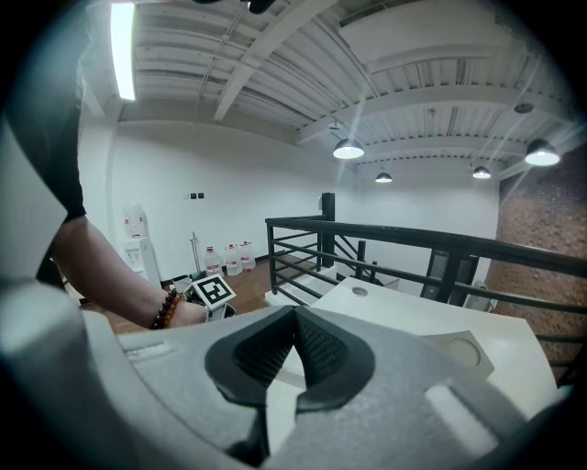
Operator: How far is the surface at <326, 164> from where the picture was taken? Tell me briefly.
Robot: 12.5 feet from the camera.
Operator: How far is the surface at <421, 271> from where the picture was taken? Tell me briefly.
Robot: 12.6 feet from the camera.
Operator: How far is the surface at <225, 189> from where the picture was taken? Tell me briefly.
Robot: 7.1 feet from the camera.
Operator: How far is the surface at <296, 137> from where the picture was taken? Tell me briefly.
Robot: 9.3 feet from the camera.
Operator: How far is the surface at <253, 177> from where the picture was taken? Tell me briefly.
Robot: 8.1 feet from the camera.
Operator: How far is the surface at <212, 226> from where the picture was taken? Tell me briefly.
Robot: 7.0 feet from the camera.
